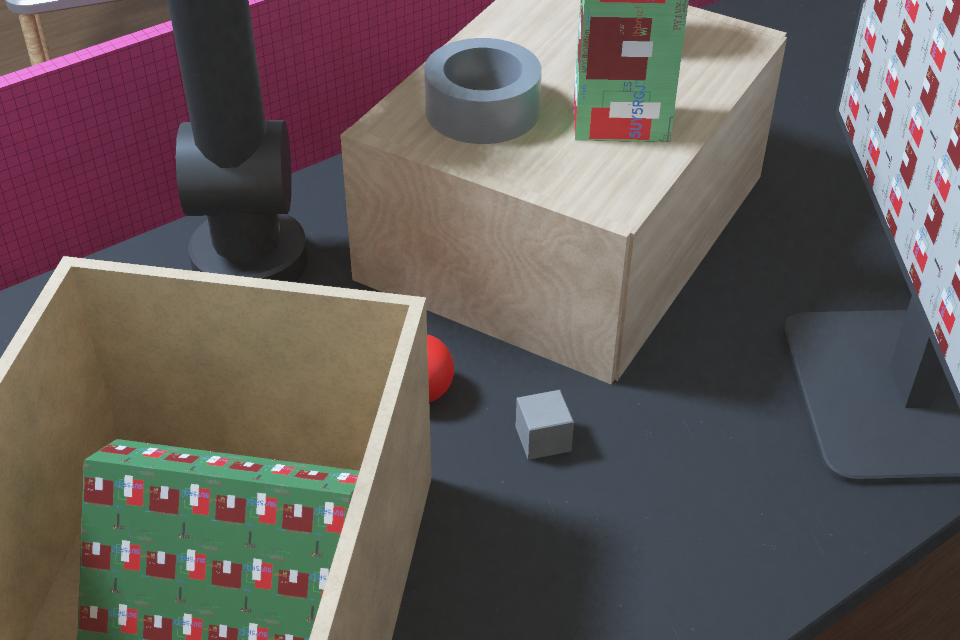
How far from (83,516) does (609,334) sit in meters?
0.502

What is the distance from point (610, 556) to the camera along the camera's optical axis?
1.100 m

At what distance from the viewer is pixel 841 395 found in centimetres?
122.6

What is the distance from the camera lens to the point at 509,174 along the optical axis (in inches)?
46.79

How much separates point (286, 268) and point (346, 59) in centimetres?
33.9

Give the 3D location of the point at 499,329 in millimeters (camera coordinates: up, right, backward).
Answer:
(-9, 19, -1285)

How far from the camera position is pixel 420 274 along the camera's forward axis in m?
1.296

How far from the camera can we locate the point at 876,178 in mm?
1250

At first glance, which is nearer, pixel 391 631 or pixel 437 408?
pixel 391 631

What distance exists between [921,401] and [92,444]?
75.9cm

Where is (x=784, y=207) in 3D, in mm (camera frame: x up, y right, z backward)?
(127, 344, -1453)

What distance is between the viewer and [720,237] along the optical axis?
1414mm

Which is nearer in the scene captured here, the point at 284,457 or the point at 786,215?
the point at 284,457

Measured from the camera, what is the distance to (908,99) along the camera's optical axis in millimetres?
1161

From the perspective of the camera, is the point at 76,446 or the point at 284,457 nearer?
the point at 76,446

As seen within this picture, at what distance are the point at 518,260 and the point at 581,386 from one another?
14.0cm

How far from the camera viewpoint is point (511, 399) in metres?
1.234
